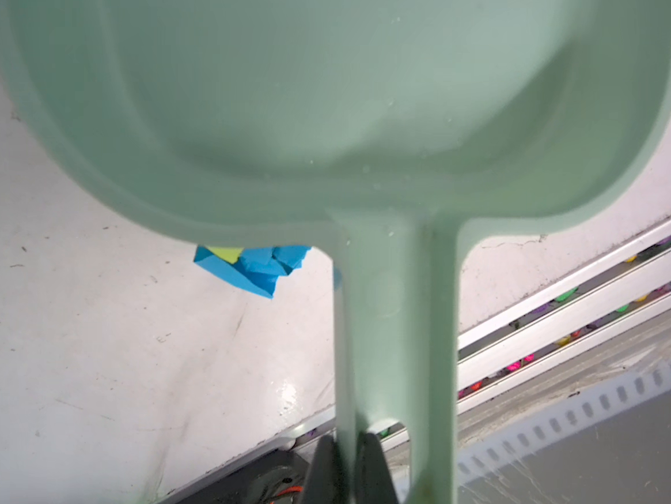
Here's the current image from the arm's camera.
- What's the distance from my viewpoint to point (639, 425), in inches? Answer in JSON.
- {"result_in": 10.2}
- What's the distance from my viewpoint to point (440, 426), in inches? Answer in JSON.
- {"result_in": 3.5}
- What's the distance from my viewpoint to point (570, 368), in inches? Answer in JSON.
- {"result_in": 8.6}
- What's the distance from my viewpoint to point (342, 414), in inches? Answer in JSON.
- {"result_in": 3.5}
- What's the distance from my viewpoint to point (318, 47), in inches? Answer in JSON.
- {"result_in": 4.1}
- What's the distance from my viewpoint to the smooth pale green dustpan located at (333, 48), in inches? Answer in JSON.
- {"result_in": 4.1}
